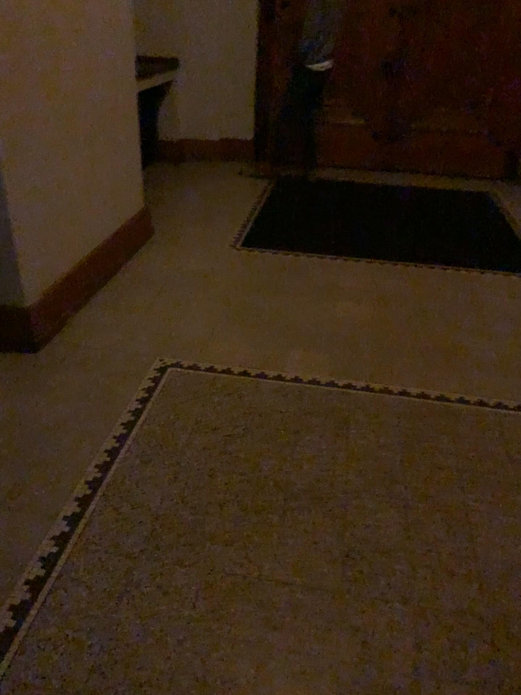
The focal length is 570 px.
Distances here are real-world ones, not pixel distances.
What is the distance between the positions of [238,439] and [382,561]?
705 mm

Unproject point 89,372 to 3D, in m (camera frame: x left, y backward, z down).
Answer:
(0.75, -2.54, 0.14)

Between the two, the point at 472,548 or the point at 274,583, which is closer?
the point at 274,583

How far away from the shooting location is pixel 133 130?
3.68 meters

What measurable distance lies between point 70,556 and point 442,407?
5.12 feet

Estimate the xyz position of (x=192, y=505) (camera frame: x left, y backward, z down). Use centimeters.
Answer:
(22, -189, 54)

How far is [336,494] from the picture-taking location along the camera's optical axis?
1.96 metres

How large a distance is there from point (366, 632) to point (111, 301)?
2181 millimetres

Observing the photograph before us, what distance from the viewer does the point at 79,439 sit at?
214cm

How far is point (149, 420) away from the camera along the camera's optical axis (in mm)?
2266

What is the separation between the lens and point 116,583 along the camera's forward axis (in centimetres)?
162

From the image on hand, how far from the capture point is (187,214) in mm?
4492

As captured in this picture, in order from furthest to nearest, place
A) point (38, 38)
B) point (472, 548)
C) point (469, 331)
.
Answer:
point (469, 331) → point (38, 38) → point (472, 548)

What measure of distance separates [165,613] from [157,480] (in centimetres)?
52

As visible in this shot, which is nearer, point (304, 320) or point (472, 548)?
point (472, 548)

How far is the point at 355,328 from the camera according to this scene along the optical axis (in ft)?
9.86

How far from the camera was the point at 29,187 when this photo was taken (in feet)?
8.18

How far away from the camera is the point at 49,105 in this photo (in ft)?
8.46

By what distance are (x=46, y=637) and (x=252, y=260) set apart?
265 centimetres

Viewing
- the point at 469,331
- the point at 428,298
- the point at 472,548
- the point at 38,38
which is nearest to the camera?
the point at 472,548

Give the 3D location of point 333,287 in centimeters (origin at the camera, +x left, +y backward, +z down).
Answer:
(-45, -345, -31)

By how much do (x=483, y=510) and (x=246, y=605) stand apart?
2.90 feet

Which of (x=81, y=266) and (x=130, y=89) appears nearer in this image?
(x=81, y=266)
